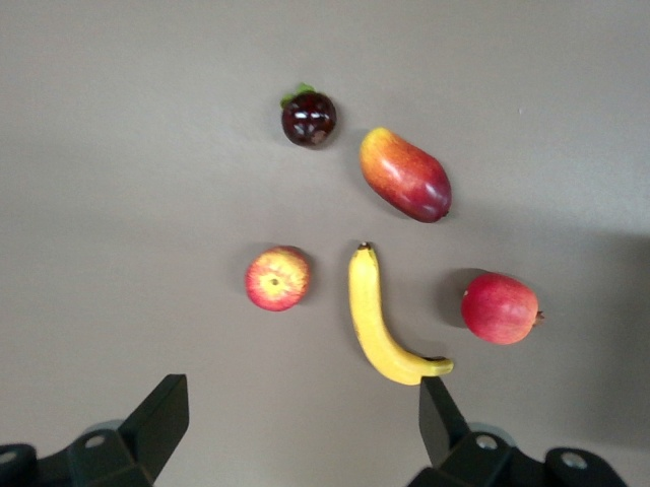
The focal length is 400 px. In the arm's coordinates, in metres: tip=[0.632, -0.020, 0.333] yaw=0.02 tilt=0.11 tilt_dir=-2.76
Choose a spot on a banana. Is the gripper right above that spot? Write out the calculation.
Banana: at (376, 320)
Spot straight below the gripper: (347, 267)
Error right in the picture ≈ 0.034 m
Error up in the picture ≈ -0.062 m
Picture right, in the arm's axes = (cos(yaw), sin(yaw)) = (cos(0.02), sin(0.02)) = (1.000, 0.020)
Picture up, in the arm's axes = (-sin(yaw), cos(yaw)) = (-0.020, 1.000)
Move = error right · picture right + error up · picture up = 0.034 · (1.000, 0.020) + (-0.062) · (-0.020, 1.000) = (0.035, -0.061) m
Target = tip + move = (0.632, -0.020) + (0.035, -0.061) = (0.667, -0.081) m
Distance to move = √(0.035² + (-0.061)²) = 0.070 m
Lined up (within 0.02 m)? 0.070 ≥ 0.02, so no
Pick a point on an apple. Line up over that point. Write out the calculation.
Apple: at (277, 277)
Spot straight below the gripper: (347, 267)
Error right in the picture ≈ -0.073 m
Error up in the picture ≈ -0.005 m
Picture right, in the arm's axes = (cos(yaw), sin(yaw)) = (cos(0.02), sin(0.02)) = (1.000, 0.020)
Picture up, in the arm's axes = (-sin(yaw), cos(yaw)) = (-0.020, 1.000)
Move = error right · picture right + error up · picture up = -0.073 · (1.000, 0.020) + (-0.005) · (-0.020, 1.000) = (-0.073, -0.006) m
Target = tip + move = (0.632, -0.020) + (-0.073, -0.006) = (0.559, -0.026) m
Distance to move = √((-0.073)² + (-0.006)²) = 0.073 m
Lined up to begin with (within 0.02 m)? 0.073 ≥ 0.02, so no
